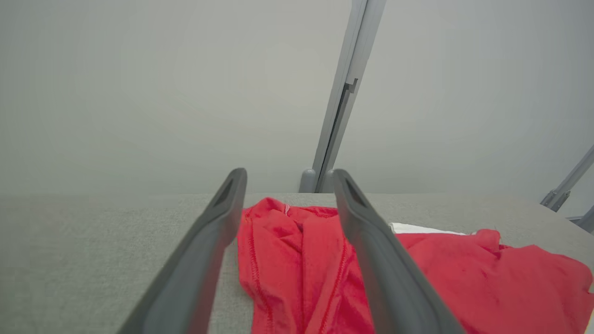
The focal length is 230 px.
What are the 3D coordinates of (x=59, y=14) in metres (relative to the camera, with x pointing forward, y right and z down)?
(0.389, -0.436, -0.272)

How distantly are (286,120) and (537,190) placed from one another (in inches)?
40.88

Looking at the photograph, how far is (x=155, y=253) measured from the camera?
22.6 centimetres

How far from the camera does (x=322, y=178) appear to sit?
0.668 m

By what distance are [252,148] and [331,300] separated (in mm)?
446

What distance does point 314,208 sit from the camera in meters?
0.330

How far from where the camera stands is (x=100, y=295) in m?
0.184

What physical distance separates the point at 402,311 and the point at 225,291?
7.61 inches

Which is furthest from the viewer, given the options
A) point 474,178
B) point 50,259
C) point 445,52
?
point 474,178

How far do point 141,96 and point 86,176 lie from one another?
0.274 meters

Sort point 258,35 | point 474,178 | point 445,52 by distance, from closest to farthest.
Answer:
point 258,35 → point 445,52 → point 474,178

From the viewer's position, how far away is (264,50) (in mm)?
477

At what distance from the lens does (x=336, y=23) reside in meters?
0.470

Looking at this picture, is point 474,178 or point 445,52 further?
point 474,178

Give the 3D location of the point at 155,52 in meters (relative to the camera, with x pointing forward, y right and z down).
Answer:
(0.448, -0.280, -0.218)

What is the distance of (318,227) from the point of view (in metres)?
0.256

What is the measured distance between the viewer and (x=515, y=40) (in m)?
0.538

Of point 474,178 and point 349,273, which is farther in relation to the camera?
point 474,178

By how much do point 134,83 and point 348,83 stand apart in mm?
472

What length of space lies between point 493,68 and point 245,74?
24.83 inches

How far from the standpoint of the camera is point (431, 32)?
0.507 m

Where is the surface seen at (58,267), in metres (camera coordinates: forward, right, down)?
(0.198, -0.219, 0.098)
